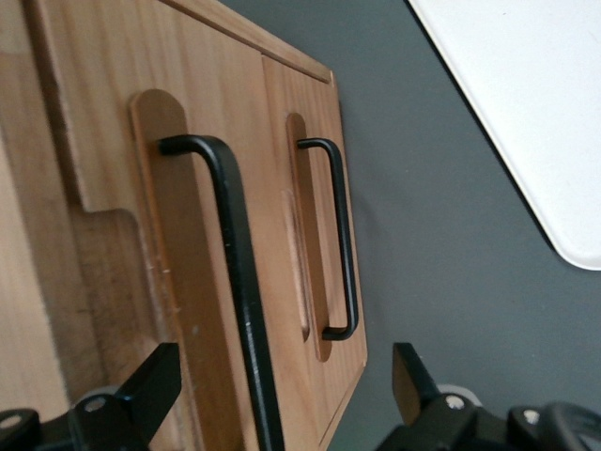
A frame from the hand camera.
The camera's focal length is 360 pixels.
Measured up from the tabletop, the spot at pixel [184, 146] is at 287 mm.
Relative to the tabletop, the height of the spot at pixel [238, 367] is 265 mm.
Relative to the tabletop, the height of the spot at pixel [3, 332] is 346 mm.
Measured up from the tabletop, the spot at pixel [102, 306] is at 326 mm.
